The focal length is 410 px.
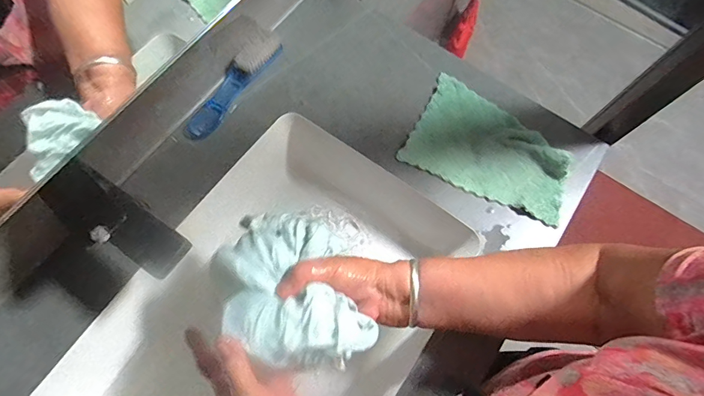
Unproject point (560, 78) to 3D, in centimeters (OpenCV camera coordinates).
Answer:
(72.9, -41.6, 143.4)

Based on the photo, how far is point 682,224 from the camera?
3.954 feet

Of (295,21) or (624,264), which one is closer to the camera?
(624,264)

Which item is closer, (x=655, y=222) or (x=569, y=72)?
(x=655, y=222)

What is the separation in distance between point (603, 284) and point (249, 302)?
12.87 inches

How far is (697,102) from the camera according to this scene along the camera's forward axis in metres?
1.235

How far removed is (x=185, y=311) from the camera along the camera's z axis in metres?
0.567

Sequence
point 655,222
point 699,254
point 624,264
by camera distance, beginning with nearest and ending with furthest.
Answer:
point 699,254
point 624,264
point 655,222

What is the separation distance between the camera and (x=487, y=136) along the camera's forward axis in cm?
57.0

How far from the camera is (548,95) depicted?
1444 mm

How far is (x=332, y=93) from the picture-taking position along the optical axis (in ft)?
1.987

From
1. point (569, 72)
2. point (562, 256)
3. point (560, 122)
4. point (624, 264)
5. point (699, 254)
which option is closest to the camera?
point (699, 254)

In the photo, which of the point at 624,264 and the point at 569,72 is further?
the point at 569,72

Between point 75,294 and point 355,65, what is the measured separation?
48.1 centimetres

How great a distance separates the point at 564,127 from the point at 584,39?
1084 mm

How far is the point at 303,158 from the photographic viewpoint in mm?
634

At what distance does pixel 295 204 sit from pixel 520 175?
1.088 ft

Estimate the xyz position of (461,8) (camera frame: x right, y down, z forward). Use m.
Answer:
(0.347, -0.606, 1.309)

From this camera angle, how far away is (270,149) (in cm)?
60.6

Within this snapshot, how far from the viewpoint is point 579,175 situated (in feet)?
1.811

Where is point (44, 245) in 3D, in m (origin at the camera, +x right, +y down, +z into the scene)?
(-0.361, 0.056, 0.482)

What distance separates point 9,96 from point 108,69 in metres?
0.202

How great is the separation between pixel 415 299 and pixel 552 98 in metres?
1.278
